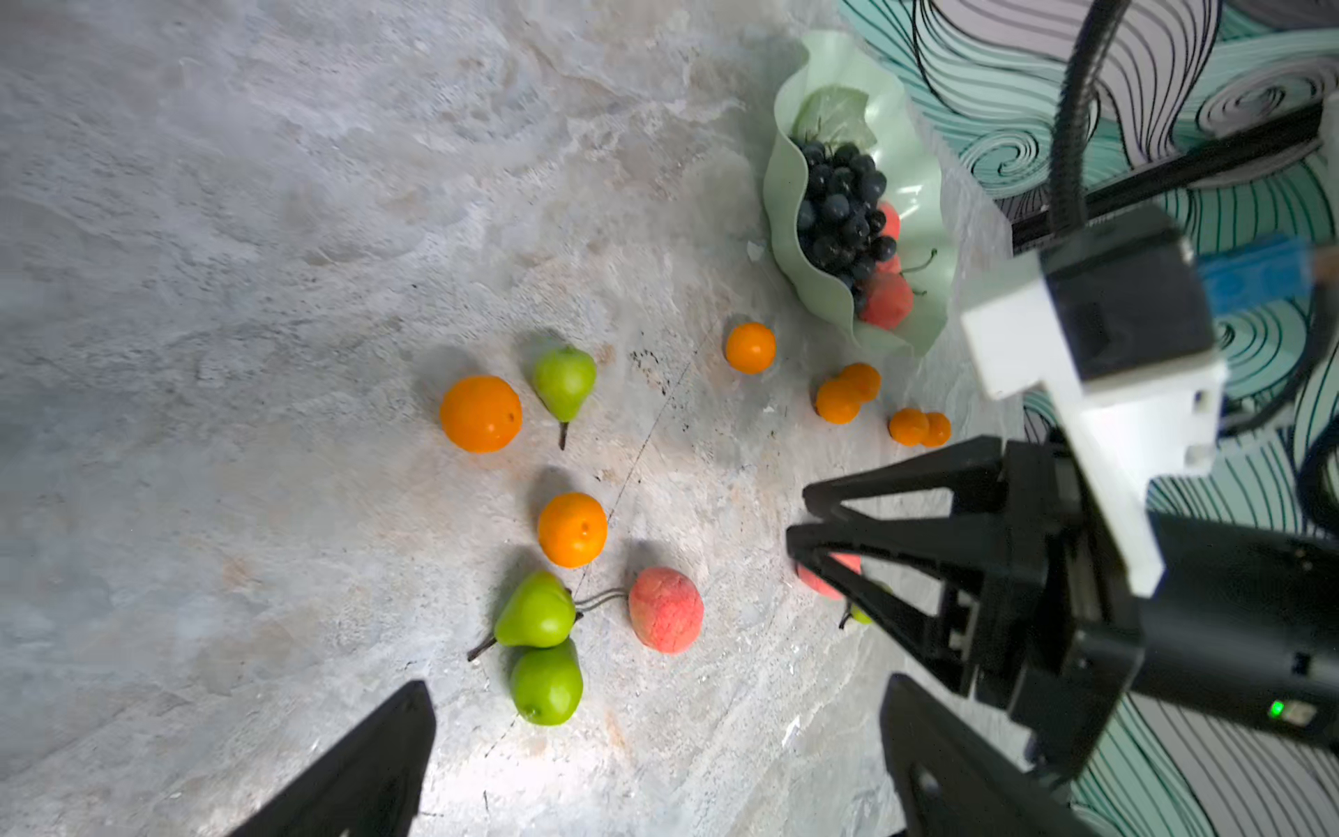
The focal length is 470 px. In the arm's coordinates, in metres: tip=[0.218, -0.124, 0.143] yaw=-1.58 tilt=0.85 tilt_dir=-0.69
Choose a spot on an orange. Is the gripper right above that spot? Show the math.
Orange: at (481, 405)
Going straight down, the gripper lands at: (466, 599)
Gap right in the picture ≈ -0.007 m (measured parallel to the ground, though from here the point appears right of the landing spot)
Gap up in the picture ≈ 0.075 m
Picture right, in the arm's axes = (cos(yaw), sin(yaw)) = (cos(-1.58), sin(-1.58)) = (-0.009, -1.000)
Picture up, in the arm's axes = (-sin(yaw), cos(yaw)) = (1.000, -0.009)
Move = gap right × picture right + gap up × picture up = -0.007 × (-0.009, -1.000) + 0.075 × (1.000, -0.009) = (0.075, 0.006) m
Target = tip + move = (0.218, -0.124) + (0.075, 0.006) = (0.293, -0.118) m
Length of the move = √(0.075² + 0.006²) = 0.075 m
Lined up (within 0.02 m)? 0.075 ≥ 0.02, so no
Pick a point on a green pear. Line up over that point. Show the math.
Green pear: at (546, 684)
Going straight down, the gripper lands at: (466, 599)
Gap right in the picture ≈ 0.026 m
Gap up in the picture ≈ -0.032 m
Picture right, in the arm's axes = (cos(yaw), sin(yaw)) = (cos(-1.58), sin(-1.58)) = (-0.009, -1.000)
Picture up, in the arm's axes = (-sin(yaw), cos(yaw)) = (1.000, -0.009)
Move = gap right × picture right + gap up × picture up = 0.026 × (-0.009, -1.000) + (-0.032) × (1.000, -0.009) = (-0.032, -0.026) m
Target = tip + move = (0.218, -0.124) + (-0.032, -0.026) = (0.186, -0.150) m
Length of the move = √((-0.032)² + (-0.026)²) = 0.041 m
Lined up already (within 0.02 m)? 0.041 ≥ 0.02, so no
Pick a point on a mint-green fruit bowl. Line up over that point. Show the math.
Mint-green fruit bowl: at (839, 65)
Going straight down, the gripper lands at: (466, 599)
Gap right in the picture ≈ 0.231 m
Gap up in the picture ≈ 0.339 m
Picture right, in the arm's axes = (cos(yaw), sin(yaw)) = (cos(-1.58), sin(-1.58)) = (-0.009, -1.000)
Picture up, in the arm's axes = (-sin(yaw), cos(yaw)) = (1.000, -0.009)
Move = gap right × picture right + gap up × picture up = 0.231 × (-0.009, -1.000) + 0.339 × (1.000, -0.009) = (0.337, -0.234) m
Target = tip + move = (0.218, -0.124) + (0.337, -0.234) = (0.555, -0.358) m
Length of the move = √(0.337² + (-0.234)²) = 0.410 m
Lined up already (within 0.02 m)? 0.410 ≥ 0.02, so no
